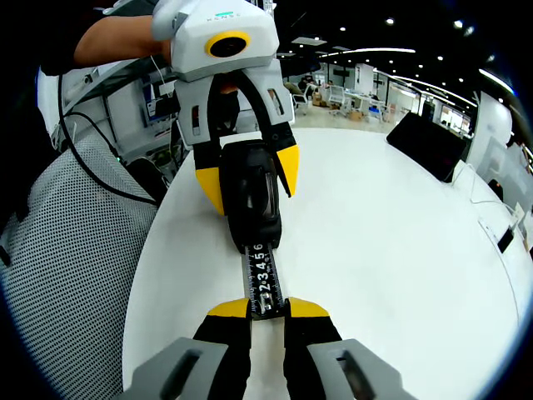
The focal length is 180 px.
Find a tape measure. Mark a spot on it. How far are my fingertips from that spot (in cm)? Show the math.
Where the fingertips would meet: at (273, 291), depth ≈ 12.5 cm
Tape measure: at (267, 303), depth ≈ 11.1 cm
Forward = object depth − fingertip depth = 11.1 − 12.5 = -1.4 cm
Right of the fingertips ≈ -0.4 cm
Down from the fingertips ≈ 0.3 cm
Straight-line distance = √(forward² + right² + down²) = √((-1.4)² + (-0.4)² + 0.3²) = 1.5 cm
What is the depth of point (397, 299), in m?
0.11
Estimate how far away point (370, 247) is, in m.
0.16
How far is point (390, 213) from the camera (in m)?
0.19
